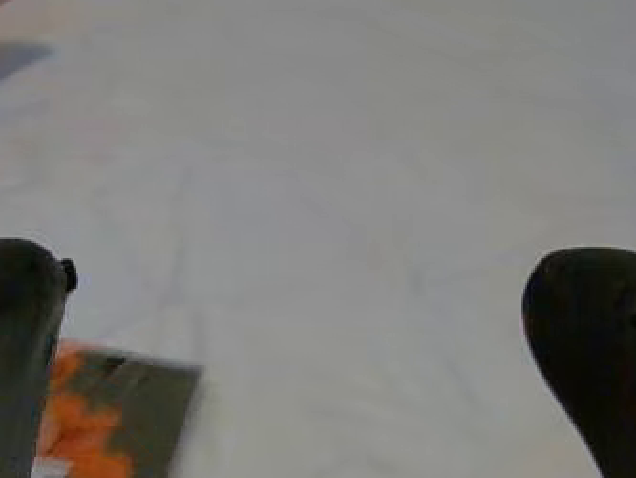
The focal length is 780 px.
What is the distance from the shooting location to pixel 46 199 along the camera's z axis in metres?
0.40

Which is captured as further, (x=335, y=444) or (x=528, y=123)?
(x=528, y=123)

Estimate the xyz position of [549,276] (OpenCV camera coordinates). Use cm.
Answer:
(2.8, 0.5, 10.0)

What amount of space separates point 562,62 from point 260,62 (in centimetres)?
23.1

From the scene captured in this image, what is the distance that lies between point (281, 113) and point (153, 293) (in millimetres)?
193

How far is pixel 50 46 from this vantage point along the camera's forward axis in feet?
1.82

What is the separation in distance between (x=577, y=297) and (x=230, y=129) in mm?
405

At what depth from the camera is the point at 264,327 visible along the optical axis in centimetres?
34.2

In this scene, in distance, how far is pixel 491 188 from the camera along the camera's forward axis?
455 millimetres

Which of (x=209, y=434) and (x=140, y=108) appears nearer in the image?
(x=209, y=434)

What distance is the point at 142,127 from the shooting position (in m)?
0.47

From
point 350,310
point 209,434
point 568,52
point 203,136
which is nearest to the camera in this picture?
point 209,434

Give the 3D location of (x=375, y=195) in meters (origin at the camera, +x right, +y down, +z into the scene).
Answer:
(0.030, -0.024, 0.436)

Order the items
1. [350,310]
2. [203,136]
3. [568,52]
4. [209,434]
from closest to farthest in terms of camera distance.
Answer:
[209,434] → [350,310] → [203,136] → [568,52]

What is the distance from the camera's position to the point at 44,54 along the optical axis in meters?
0.55

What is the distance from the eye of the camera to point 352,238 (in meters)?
0.40

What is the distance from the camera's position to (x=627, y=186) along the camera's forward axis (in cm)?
47.0

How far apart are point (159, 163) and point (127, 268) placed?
9.7cm

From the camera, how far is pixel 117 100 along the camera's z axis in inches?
19.65

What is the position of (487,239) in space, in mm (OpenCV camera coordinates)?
(86, 0, 412)

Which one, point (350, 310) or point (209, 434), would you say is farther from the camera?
point (350, 310)

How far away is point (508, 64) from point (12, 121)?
36.2 cm

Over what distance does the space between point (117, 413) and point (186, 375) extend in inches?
1.26
